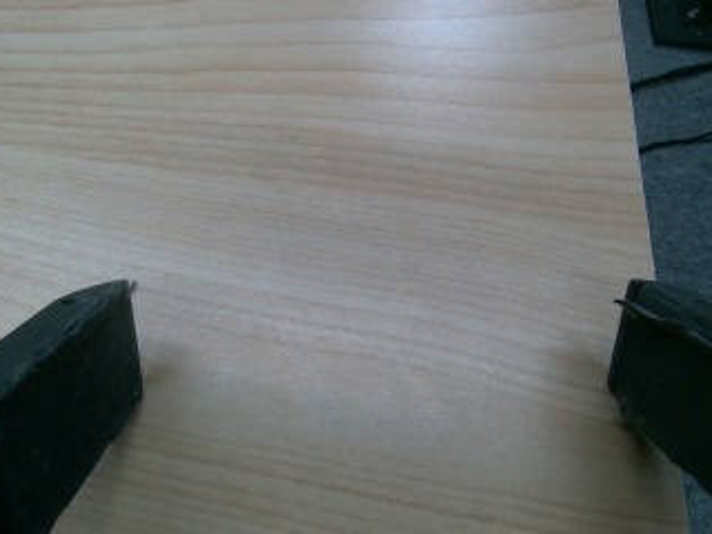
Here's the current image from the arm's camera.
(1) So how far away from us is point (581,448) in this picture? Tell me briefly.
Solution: Point (581,448) is at a depth of 11.1 cm.
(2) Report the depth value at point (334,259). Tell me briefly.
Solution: Point (334,259) sits 13.2 cm from the camera.
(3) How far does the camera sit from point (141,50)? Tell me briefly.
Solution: Measured from the camera, point (141,50) is 16.8 cm away.
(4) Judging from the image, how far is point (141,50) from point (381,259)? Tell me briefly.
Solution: From point (141,50) to point (381,259) it is 11.8 cm.
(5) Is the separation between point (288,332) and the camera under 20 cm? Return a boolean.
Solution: True
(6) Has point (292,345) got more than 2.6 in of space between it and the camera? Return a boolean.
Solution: True
